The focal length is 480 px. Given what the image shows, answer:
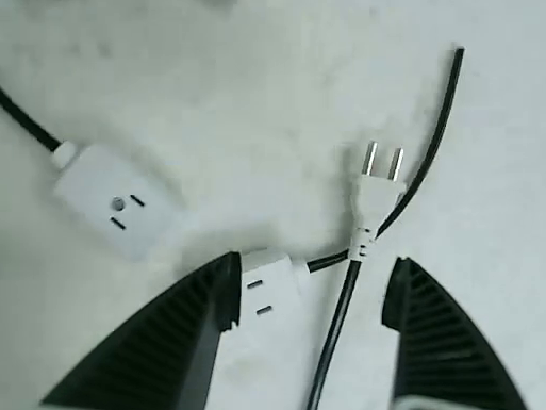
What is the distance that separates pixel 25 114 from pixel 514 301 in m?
0.239

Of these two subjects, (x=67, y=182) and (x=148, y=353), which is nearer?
(x=148, y=353)

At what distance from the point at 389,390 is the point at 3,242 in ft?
0.618

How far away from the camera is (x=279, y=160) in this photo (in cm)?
21.8

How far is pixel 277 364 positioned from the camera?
8.92 inches

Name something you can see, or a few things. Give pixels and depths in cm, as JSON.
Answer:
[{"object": "white socket block", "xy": [269, 288], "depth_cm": 21.8}, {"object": "loose plug", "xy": [376, 199], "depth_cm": 22.5}]

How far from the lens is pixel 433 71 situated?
0.737 feet

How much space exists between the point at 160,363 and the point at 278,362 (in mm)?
144

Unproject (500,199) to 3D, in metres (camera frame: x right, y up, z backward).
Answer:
(0.109, 0.003, -0.235)

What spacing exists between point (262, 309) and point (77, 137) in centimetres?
11.1

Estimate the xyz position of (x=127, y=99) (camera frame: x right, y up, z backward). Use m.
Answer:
(-0.062, 0.045, -0.206)

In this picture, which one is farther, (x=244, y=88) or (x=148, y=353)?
(x=244, y=88)

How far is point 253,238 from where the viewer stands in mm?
220

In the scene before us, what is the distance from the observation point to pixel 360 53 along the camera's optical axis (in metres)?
0.219

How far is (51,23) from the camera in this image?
19.9cm

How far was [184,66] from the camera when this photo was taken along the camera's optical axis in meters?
0.208

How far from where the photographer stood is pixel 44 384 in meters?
0.213

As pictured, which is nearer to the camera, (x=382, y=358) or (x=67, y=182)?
(x=67, y=182)
